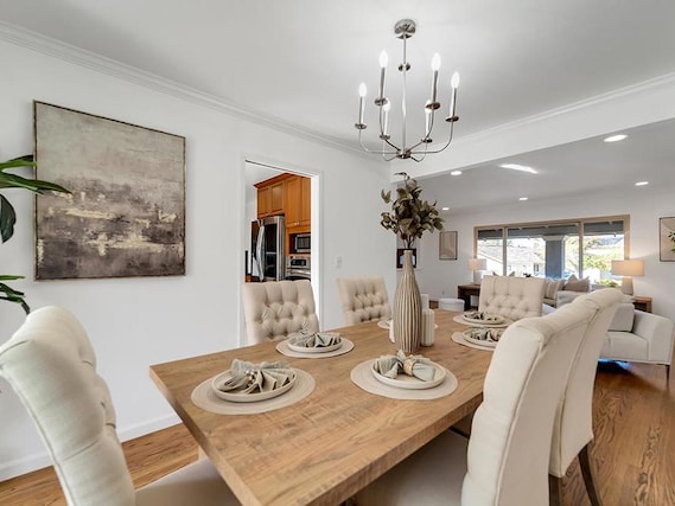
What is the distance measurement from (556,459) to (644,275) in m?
6.33

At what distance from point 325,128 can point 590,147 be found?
2.75 m

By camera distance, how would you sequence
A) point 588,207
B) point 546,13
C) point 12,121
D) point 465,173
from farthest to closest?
point 588,207 > point 465,173 > point 12,121 > point 546,13

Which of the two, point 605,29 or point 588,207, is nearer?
point 605,29

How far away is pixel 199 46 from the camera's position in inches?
71.4

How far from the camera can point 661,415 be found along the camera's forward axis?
2.28 m

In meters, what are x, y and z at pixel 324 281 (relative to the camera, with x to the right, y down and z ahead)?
(-0.12, 0.29, 3.14)

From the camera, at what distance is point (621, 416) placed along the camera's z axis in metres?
2.28

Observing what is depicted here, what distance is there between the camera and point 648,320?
3004 mm

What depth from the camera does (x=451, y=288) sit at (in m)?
8.10

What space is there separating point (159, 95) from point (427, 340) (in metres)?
2.39

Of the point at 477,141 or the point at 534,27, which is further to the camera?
the point at 477,141

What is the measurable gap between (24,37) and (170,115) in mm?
744

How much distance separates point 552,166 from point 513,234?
3627mm

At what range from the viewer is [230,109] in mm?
2519

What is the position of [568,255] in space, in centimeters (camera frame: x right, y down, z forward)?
(487, 5, 635)

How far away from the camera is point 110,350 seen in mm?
2026

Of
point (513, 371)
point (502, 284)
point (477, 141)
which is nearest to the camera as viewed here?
point (513, 371)

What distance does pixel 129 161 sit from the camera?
2081 millimetres

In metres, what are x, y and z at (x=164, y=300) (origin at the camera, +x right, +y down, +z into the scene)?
(-1.21, 0.33, 2.24)

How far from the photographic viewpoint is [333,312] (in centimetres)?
325

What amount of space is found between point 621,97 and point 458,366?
2332mm

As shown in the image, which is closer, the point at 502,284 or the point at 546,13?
the point at 546,13
